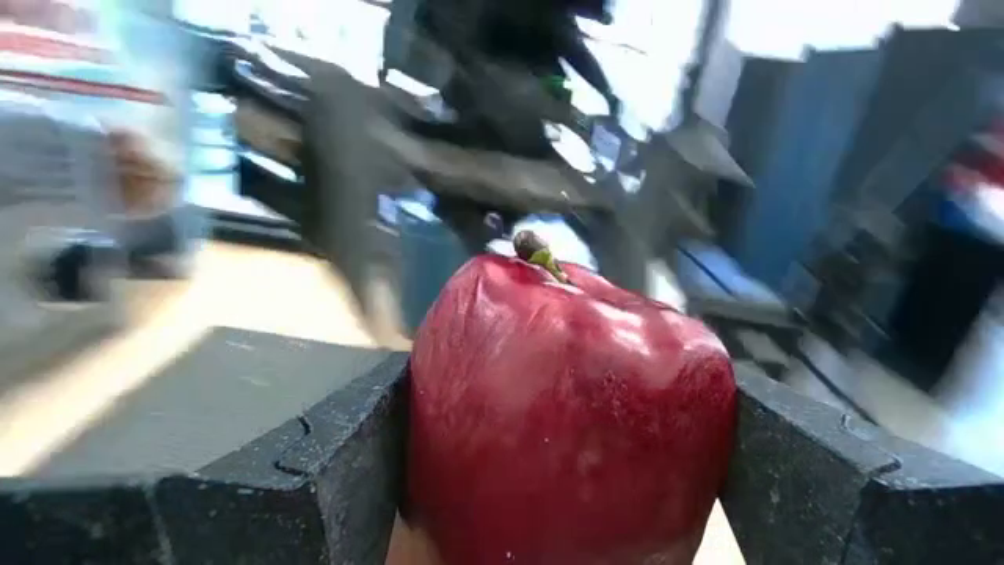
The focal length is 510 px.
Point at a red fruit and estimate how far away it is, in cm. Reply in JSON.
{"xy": [573, 382], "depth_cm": 7.7}
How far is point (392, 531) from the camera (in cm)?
8.8
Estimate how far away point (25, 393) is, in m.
0.32
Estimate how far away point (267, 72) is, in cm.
15.0
